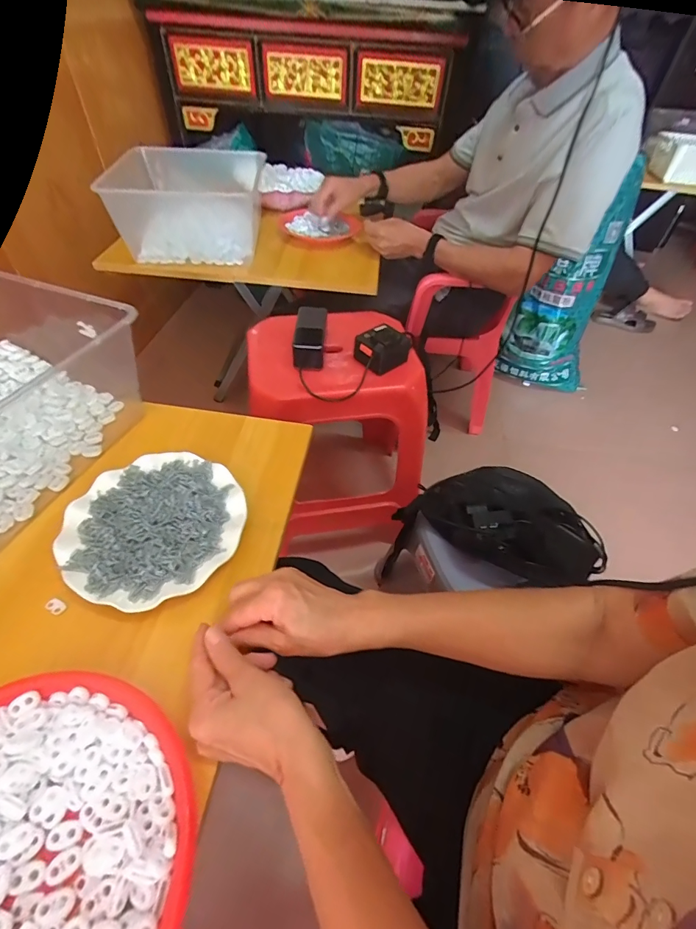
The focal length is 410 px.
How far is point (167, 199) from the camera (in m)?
0.84
